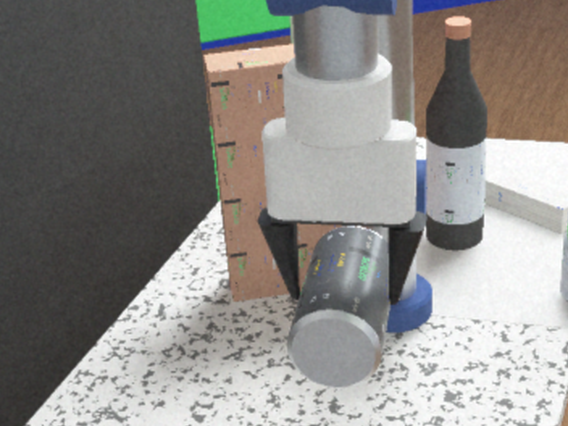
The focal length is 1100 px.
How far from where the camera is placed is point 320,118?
0.696 meters

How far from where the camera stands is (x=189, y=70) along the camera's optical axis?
1.778 metres

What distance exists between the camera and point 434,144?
4.502ft

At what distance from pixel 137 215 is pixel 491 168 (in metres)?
0.537

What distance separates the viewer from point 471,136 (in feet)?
4.440

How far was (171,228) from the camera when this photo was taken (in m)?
1.796

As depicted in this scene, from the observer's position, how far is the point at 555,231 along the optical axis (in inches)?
57.35

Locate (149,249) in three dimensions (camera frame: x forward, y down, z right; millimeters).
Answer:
(1733, 57, -212)

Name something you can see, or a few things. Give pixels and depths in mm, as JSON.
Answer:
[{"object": "bottle", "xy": [455, 149], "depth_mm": 1360}, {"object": "box", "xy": [530, 199], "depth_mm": 1467}, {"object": "can", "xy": [342, 309], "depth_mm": 740}]

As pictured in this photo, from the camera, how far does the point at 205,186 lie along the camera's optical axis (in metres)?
1.894

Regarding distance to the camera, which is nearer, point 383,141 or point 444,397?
point 383,141

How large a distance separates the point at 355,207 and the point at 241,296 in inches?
25.24

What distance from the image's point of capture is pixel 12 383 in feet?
4.689

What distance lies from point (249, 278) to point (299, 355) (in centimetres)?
60.1

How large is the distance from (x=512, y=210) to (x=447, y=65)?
0.266m

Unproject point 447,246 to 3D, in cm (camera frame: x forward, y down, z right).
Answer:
(143.4, 4.3, 21.4)
